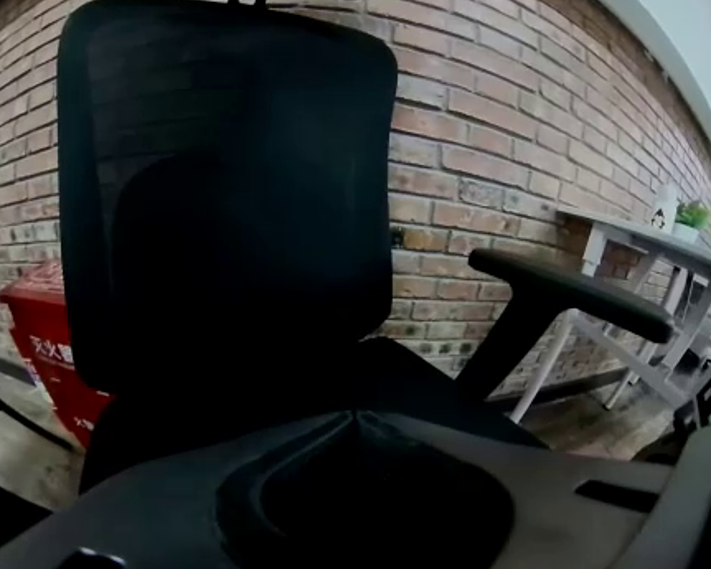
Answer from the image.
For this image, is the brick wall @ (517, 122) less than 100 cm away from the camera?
yep
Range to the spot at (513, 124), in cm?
It's roughly 46.1 cm from the lens.
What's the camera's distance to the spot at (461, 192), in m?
That's 0.507 m.
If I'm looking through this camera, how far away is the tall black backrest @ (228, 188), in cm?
I'd estimate 27.7 cm.
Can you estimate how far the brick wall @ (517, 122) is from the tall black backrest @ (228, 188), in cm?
The distance is about 61.4 cm.
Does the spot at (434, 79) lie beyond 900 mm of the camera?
nope
